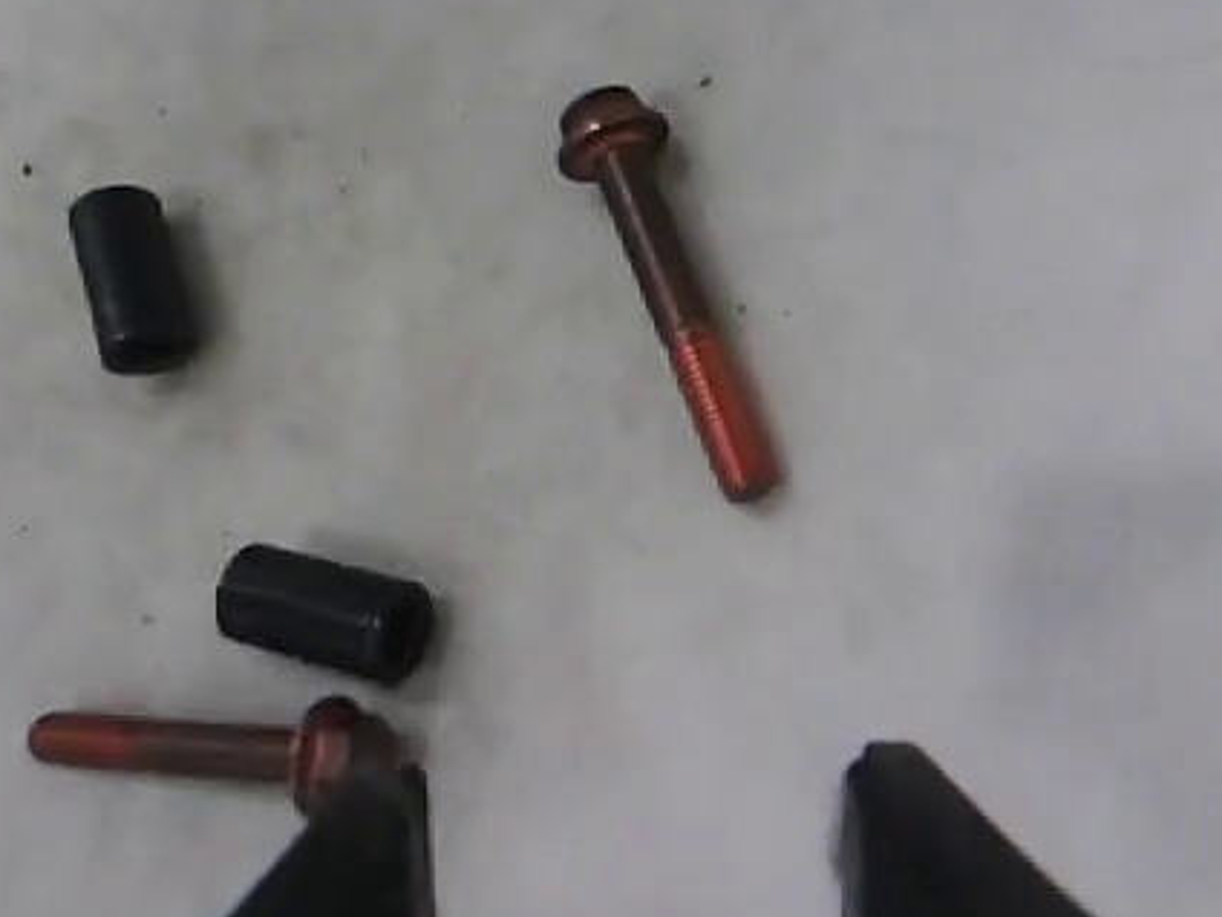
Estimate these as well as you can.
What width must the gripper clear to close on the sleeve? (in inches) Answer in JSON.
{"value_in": 0.7}

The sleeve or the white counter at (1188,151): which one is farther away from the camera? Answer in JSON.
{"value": "sleeve"}

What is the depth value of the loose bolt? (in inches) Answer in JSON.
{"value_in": 8.6}

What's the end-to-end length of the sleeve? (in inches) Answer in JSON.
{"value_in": 1.3}

